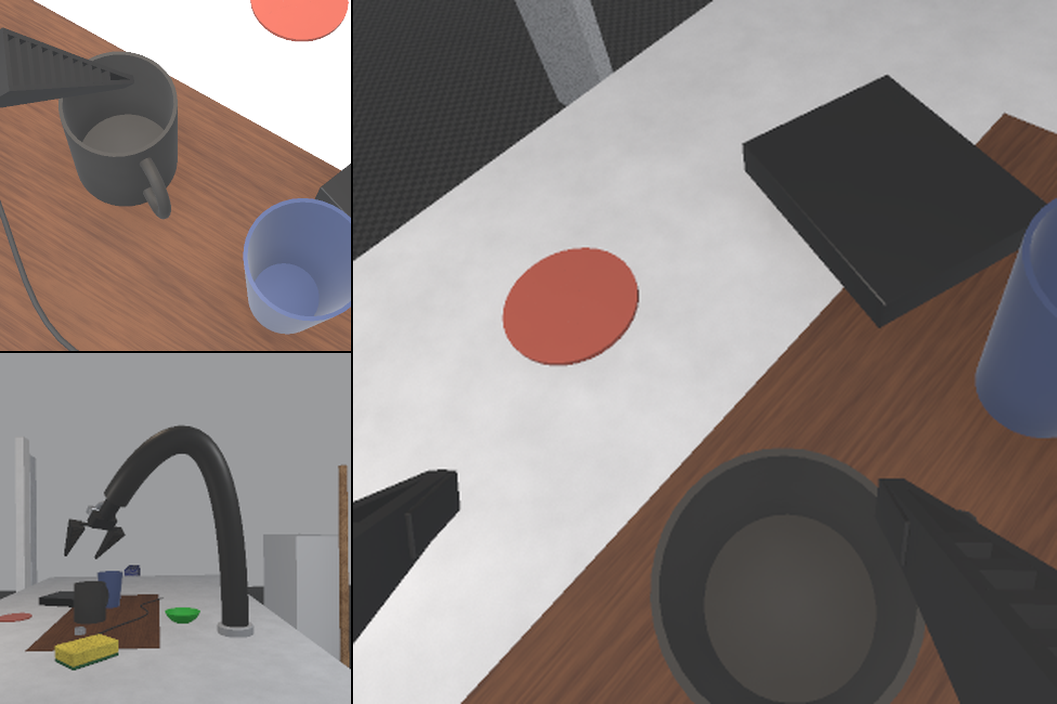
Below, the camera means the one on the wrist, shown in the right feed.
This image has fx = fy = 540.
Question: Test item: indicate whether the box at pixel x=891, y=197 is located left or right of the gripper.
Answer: right

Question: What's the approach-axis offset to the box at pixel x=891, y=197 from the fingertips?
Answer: roughly 0.259 m

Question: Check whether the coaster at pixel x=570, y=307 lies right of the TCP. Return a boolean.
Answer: false

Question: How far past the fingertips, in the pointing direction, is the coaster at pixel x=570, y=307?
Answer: roughly 0.261 m

